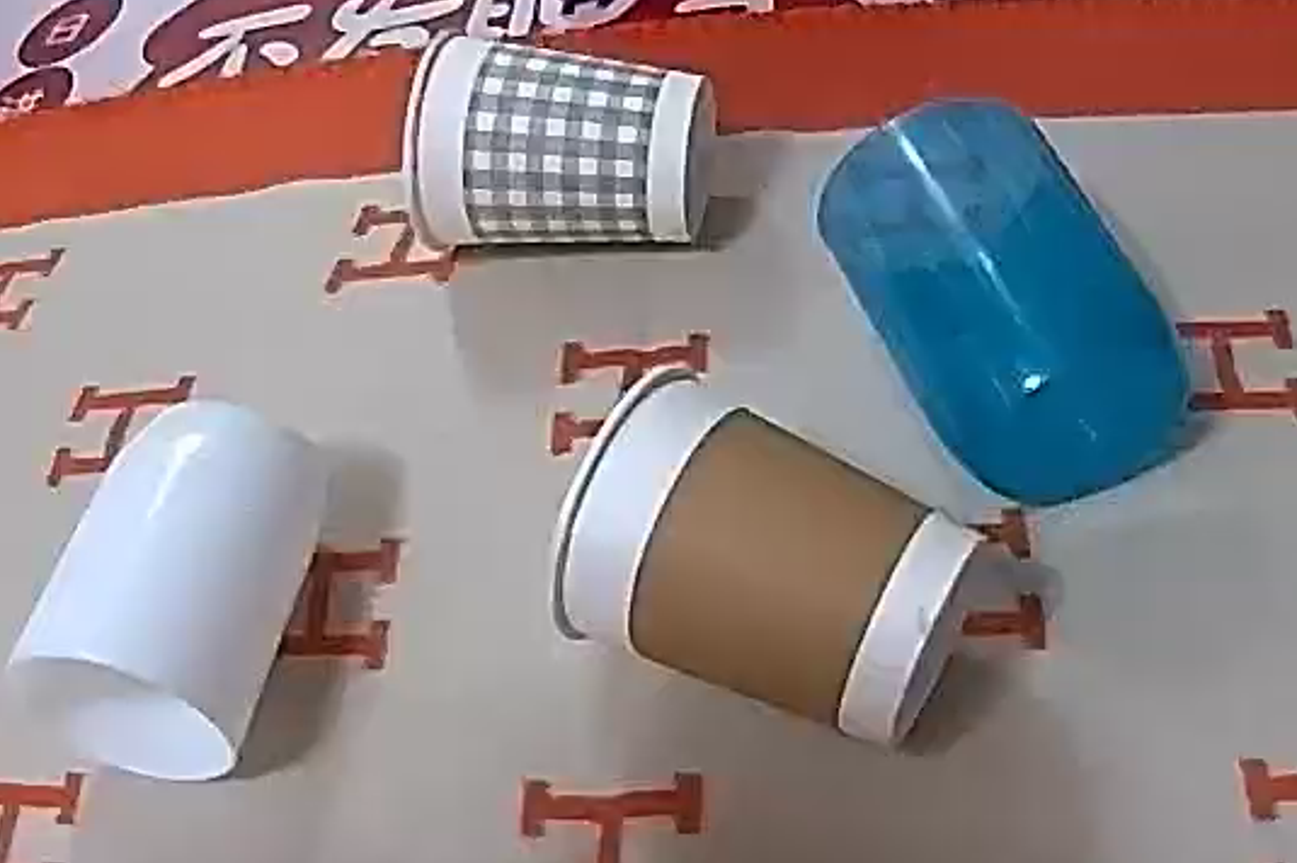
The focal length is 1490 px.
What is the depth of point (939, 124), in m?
0.406
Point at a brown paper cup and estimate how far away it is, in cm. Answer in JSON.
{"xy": [767, 568], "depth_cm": 33.0}
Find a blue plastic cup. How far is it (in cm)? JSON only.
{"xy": [1004, 301], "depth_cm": 37.6}
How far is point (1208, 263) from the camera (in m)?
0.445
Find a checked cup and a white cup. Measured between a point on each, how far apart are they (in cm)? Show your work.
Checked cup: pixel (561, 144), depth ≈ 45.0 cm
White cup: pixel (161, 616), depth ≈ 35.8 cm
Offset across the image ≈ 17.0 cm
Depth offset = 45.0 − 35.8 = 9.2 cm
Distance = √(offset across the image² + depth offset²) = √(17.0² + 9.2²) = 19.3 cm
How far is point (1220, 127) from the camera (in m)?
0.484
